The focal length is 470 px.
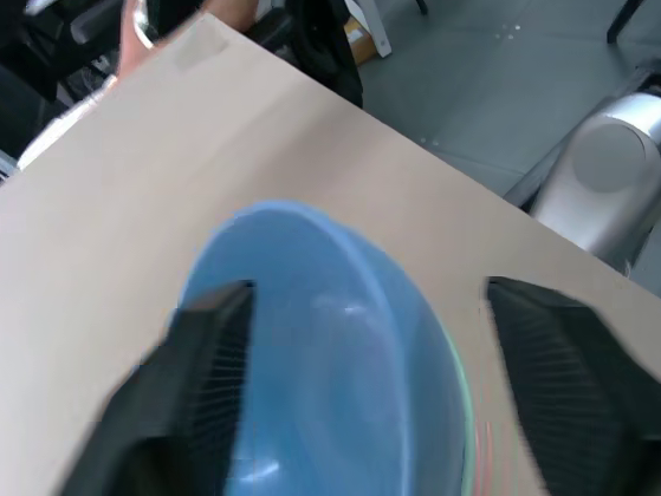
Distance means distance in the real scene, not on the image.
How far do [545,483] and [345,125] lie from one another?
279 millimetres

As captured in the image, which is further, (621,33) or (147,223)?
(621,33)

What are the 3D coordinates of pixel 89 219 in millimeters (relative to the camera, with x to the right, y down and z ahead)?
(-209, -25, 402)

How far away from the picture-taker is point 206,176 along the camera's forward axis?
362 mm

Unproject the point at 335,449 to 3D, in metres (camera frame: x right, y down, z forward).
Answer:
(0.002, 0.074, 0.170)

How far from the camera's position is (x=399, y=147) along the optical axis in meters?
0.293

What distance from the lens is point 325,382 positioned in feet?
0.575

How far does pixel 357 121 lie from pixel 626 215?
0.225m

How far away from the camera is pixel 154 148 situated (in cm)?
41.5

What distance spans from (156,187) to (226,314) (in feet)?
1.096

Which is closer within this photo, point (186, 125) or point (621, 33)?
point (186, 125)

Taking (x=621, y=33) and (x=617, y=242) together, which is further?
(x=621, y=33)

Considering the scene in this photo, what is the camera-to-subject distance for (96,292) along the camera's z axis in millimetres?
347

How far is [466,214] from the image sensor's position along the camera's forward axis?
247 millimetres

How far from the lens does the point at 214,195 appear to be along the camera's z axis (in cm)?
34.6

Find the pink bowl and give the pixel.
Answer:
(485, 439)

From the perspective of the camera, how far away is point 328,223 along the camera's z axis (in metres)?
0.129

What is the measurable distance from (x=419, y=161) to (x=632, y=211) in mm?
201
